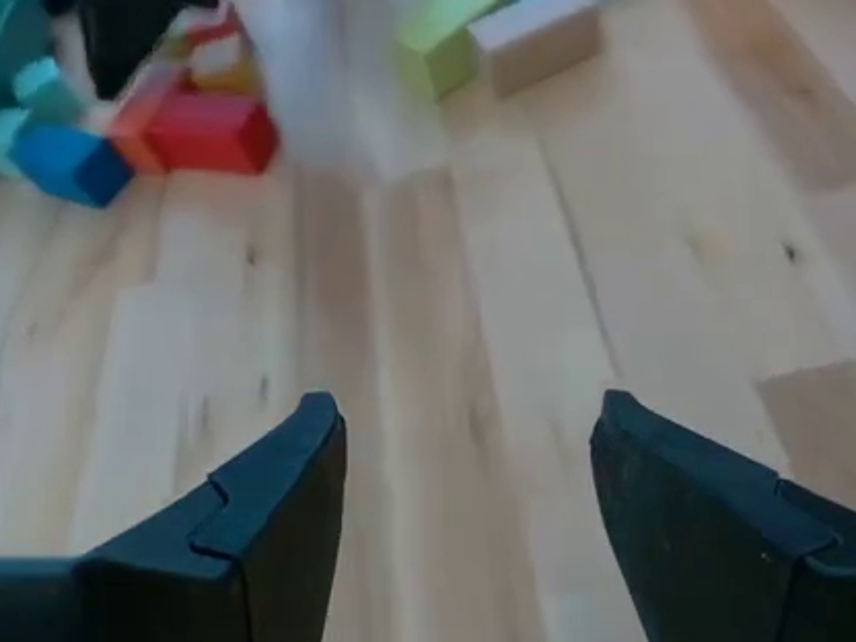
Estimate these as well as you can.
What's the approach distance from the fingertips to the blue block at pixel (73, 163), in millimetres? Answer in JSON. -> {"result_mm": 265}
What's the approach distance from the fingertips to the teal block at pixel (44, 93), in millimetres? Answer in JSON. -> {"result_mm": 345}
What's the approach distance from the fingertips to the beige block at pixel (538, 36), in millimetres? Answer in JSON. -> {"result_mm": 256}
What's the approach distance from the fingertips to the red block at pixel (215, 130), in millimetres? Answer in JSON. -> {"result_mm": 258}
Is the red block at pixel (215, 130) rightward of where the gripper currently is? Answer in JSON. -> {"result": false}
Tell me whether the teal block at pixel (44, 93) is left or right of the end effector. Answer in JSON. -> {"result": "left"}
